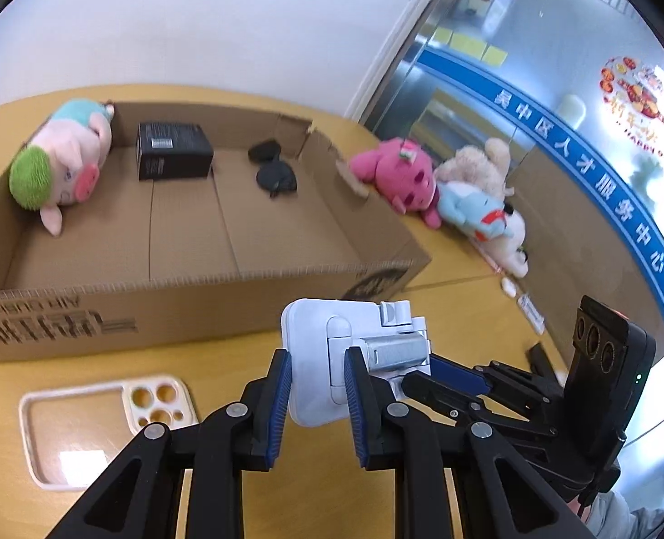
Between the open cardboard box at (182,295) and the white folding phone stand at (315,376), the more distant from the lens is the open cardboard box.
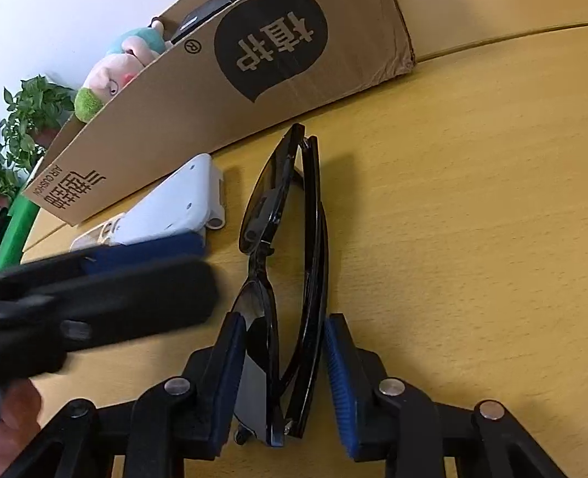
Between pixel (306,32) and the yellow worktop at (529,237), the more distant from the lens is pixel (306,32).
